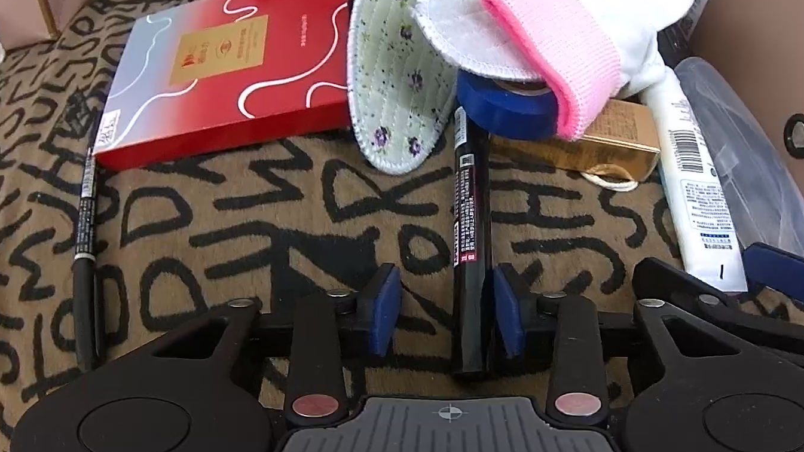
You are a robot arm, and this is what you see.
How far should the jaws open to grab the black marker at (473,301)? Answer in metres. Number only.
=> 0.014
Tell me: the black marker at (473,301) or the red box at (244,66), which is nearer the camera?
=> black marker
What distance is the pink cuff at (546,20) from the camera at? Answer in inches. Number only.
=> 6.8
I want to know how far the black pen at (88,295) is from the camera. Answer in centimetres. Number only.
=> 13.1
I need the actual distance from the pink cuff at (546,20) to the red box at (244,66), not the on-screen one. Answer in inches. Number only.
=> 5.4
